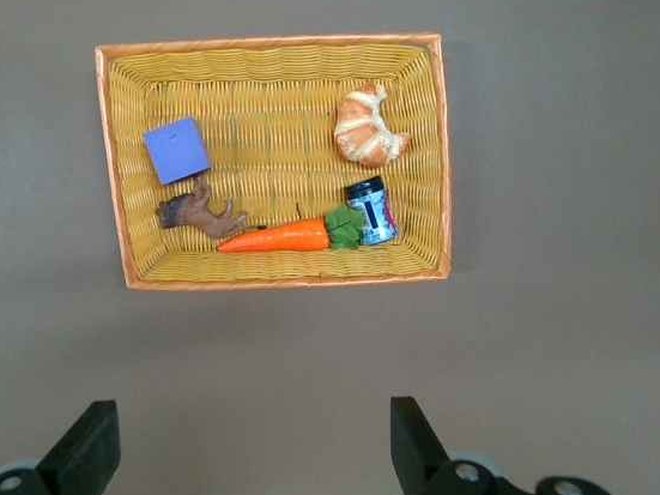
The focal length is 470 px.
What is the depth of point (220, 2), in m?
0.57
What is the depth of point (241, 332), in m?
0.63
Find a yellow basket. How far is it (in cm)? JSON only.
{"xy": [264, 96], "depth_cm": 58.3}
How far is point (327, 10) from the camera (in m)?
0.57
